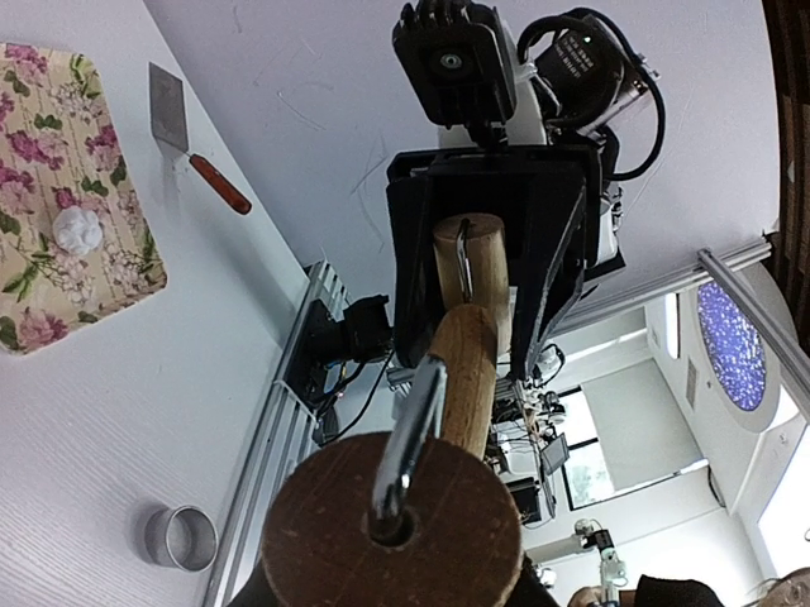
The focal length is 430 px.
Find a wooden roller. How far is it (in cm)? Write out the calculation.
Position in the image: (485, 233)
Opposite edges: (440, 288), (508, 281)
Apparent span = sqrt((508 - 440)^2 + (288 - 281)^2) = 68 px
Actual span: about 2.6 cm
Depth = focal length * actual span / apparent span = 430 * 2.6 / 68 = 16.4 cm
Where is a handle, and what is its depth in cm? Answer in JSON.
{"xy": [234, 199], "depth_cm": 44.5}
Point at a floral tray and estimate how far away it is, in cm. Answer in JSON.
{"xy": [60, 152], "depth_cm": 31.5}
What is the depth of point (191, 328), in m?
0.446
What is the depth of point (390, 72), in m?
0.589
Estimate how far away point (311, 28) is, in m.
0.548
